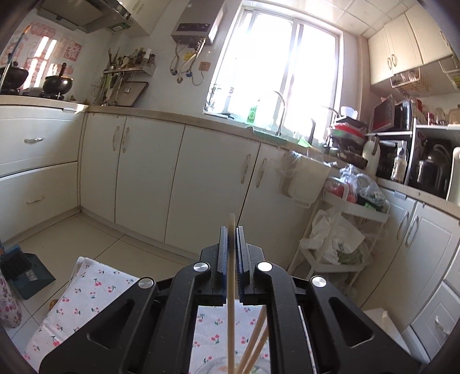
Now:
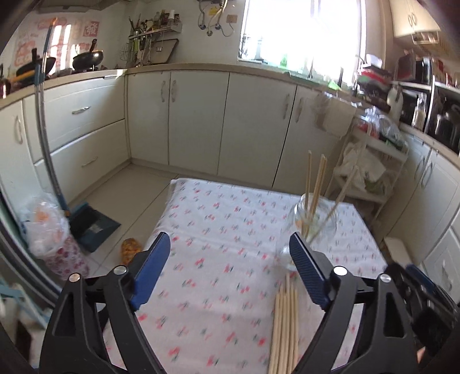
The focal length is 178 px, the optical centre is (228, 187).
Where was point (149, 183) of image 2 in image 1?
[92, 239]
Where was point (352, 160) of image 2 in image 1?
[324, 230]
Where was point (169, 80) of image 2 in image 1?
[123, 127]
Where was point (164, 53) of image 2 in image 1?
[130, 96]
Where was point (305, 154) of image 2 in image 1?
[266, 225]
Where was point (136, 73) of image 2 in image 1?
[95, 112]
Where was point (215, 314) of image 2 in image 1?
out of view
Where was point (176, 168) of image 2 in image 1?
[122, 228]
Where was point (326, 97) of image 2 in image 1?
[294, 156]
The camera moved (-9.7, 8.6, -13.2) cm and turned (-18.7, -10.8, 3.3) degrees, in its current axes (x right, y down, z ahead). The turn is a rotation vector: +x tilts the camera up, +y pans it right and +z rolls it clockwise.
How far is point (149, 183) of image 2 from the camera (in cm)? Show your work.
In image 1: (92, 239)
Lens distortion: too large to triangulate
Estimated depth ≈ 114.3 cm
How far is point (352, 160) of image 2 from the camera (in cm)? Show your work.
In image 1: (324, 230)
Lens distortion: too large to triangulate
Estimated depth ≈ 71.7 cm
